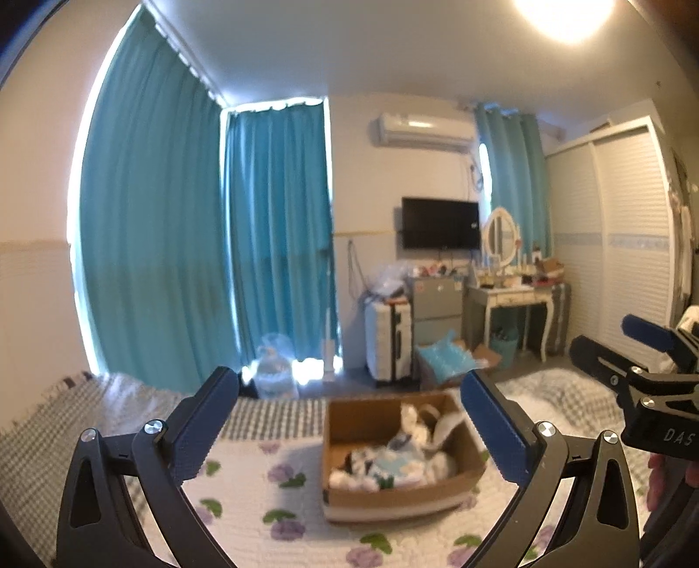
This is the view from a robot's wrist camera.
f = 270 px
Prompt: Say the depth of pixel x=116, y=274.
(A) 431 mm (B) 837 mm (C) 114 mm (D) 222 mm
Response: (B) 837 mm

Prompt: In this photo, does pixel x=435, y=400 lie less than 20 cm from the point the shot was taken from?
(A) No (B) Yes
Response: (A) No

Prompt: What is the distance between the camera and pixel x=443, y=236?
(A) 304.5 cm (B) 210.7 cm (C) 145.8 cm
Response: (B) 210.7 cm

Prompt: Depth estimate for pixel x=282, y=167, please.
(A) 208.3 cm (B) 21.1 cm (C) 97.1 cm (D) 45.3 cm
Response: (A) 208.3 cm

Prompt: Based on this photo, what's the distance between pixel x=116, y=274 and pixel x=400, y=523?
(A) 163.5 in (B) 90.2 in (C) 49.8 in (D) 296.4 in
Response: (C) 49.8 in

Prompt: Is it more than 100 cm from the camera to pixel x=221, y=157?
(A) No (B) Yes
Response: (B) Yes

